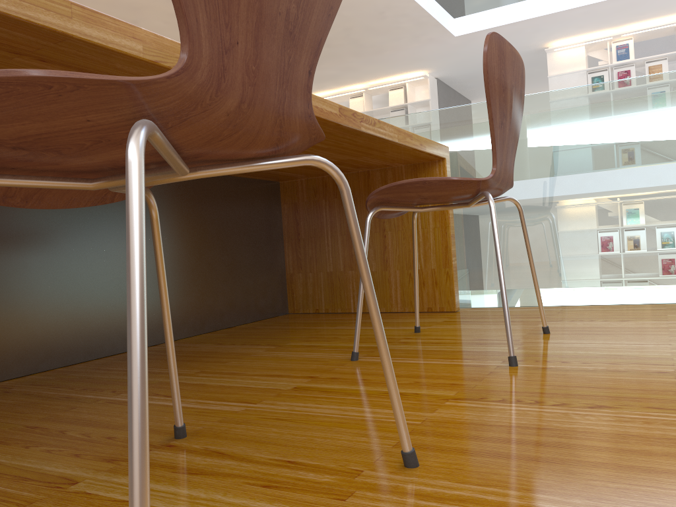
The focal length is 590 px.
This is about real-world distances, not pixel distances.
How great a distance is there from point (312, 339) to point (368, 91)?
7901 mm

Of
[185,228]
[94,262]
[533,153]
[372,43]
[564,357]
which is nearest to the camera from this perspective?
[564,357]

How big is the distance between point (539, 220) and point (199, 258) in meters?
1.21

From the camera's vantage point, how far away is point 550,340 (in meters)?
1.44

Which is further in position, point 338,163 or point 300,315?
point 300,315

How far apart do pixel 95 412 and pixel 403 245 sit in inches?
54.8

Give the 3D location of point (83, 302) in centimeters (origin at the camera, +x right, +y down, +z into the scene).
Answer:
(-69, 13, 159)

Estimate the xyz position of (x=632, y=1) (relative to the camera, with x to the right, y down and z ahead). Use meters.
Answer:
(3.23, -2.77, 6.44)

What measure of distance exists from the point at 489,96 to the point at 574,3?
20.6 ft

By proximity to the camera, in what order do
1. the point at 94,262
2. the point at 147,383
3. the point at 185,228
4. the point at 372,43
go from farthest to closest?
the point at 372,43, the point at 185,228, the point at 94,262, the point at 147,383

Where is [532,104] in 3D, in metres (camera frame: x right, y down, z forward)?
(0.70, -0.54, 2.10)

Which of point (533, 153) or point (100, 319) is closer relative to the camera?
point (100, 319)

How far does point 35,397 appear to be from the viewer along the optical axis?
1.19 meters

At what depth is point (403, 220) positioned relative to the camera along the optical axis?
221cm

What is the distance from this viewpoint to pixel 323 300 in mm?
2387

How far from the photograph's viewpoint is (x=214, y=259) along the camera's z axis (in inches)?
81.8

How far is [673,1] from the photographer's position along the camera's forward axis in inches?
257

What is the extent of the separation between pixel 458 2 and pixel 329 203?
19.3 feet

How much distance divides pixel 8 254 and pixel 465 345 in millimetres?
1134

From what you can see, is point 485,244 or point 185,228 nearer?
point 185,228

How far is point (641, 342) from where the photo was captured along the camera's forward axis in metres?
1.33

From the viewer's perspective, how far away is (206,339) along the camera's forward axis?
1864 mm

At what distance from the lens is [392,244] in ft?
7.32
